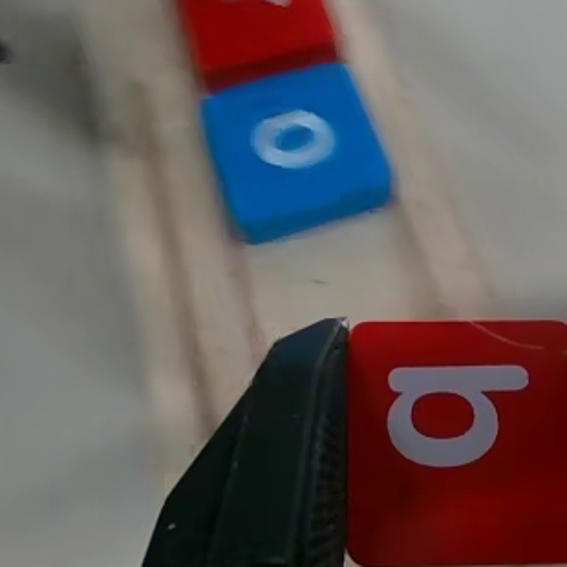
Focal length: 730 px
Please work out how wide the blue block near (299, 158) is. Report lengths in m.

0.030 m

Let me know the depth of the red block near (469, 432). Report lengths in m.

0.089 m

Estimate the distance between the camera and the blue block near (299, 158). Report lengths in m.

0.133 m

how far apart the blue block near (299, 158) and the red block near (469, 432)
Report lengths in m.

0.066 m

